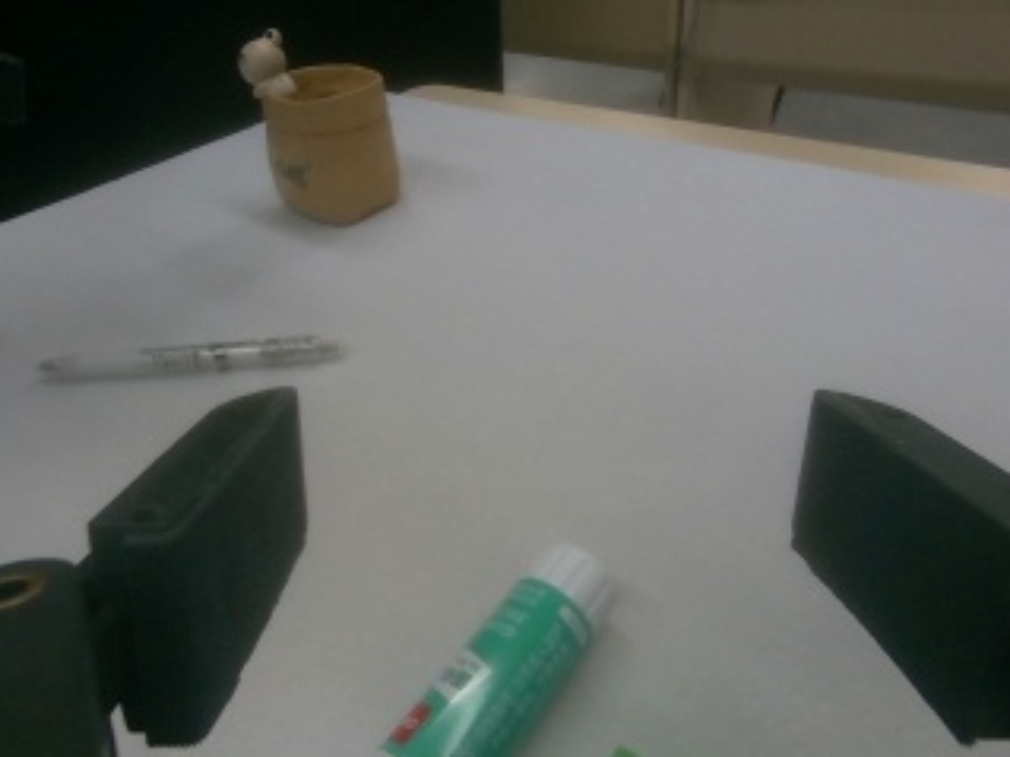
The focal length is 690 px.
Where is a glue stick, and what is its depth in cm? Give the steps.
Position in the image: (505, 657)
Opposite edges: (473, 639), (550, 705)
Apparent size = √((550 - 473)² + (705 - 639)²) = 101 px
True size ≈ 2.4 cm
Distance = focal length × true size / apparent size = 690 × 2.4 / 101 = 16.4 cm
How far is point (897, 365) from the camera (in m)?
0.275
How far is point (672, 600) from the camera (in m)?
0.202
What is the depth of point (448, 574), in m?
0.217
